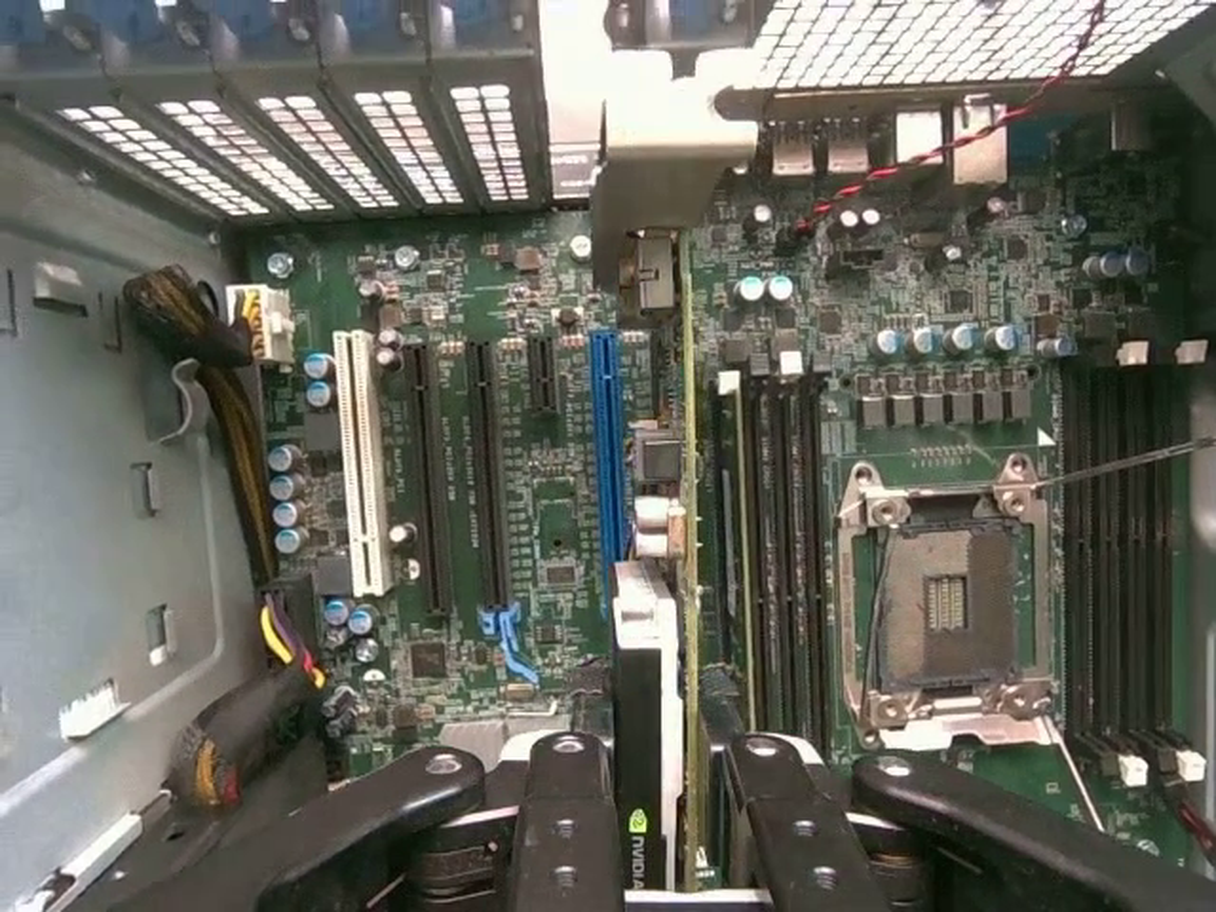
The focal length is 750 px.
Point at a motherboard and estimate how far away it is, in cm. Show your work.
Pixel: (918, 356)
Endpoints: (276, 508), (1177, 508)
Apparent span = 1177 - 276 = 901 px
Physical span: about 31.0 cm
Distance = focal length * physical span / apparent span = 750 * 31.0 / 901 = 25.8 cm
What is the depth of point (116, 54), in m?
0.138
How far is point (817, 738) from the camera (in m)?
0.262
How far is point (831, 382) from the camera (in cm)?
25.7
